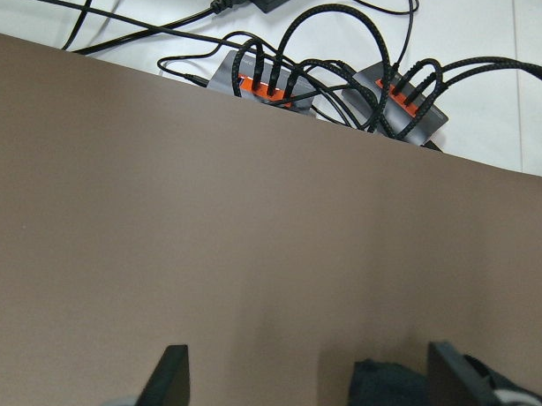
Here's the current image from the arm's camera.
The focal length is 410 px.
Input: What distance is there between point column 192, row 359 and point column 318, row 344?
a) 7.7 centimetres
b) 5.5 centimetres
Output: a) 7.7 centimetres
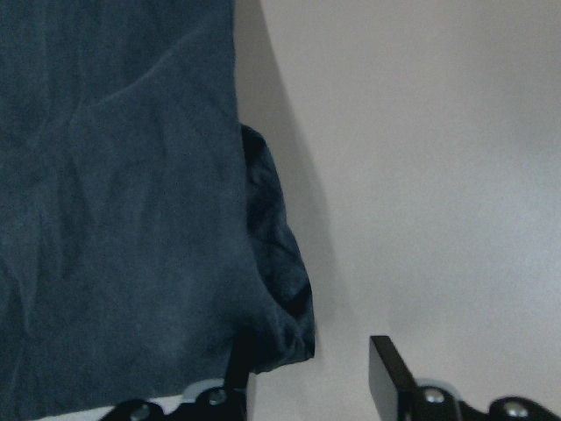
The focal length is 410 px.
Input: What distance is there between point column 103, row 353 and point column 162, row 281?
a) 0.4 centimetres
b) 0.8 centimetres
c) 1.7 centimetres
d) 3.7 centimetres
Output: d) 3.7 centimetres
